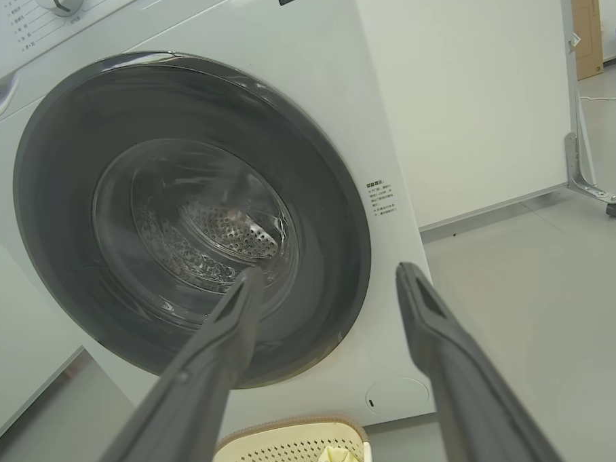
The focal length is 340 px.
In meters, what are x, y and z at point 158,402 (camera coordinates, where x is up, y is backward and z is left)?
(-0.034, -0.068, 0.029)

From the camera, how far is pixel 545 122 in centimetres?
98.5

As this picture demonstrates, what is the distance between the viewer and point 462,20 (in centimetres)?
89.0

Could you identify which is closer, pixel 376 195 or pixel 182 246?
pixel 376 195

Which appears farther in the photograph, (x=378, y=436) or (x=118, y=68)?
(x=378, y=436)

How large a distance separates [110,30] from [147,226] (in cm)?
25.7

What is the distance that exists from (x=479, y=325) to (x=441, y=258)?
333mm

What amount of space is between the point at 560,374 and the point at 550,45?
0.894 m

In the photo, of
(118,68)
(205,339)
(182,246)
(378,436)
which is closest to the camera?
(205,339)

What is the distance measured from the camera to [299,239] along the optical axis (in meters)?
0.452

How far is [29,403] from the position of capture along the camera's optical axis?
1121 millimetres

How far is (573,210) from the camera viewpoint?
1010 millimetres

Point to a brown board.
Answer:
(587,31)

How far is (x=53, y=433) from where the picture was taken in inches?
40.28

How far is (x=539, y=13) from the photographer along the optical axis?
87.4 cm

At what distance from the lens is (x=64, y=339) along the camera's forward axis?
4.213 feet

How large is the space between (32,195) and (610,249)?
1.184m

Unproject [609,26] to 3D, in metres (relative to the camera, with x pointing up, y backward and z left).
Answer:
(1.705, -2.534, -2.503)
